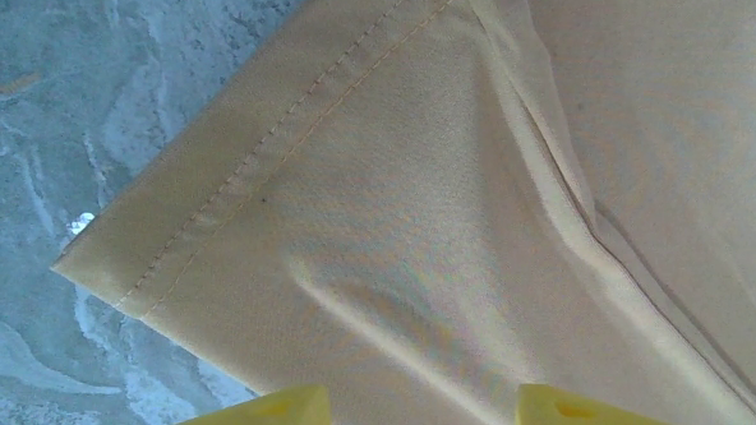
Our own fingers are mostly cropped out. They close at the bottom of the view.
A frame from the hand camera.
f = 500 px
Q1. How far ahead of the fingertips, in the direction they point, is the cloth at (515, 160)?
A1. 52 mm

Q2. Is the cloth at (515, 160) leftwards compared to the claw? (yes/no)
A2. no

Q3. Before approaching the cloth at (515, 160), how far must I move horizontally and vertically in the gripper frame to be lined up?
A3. 23 mm right and 32 mm up

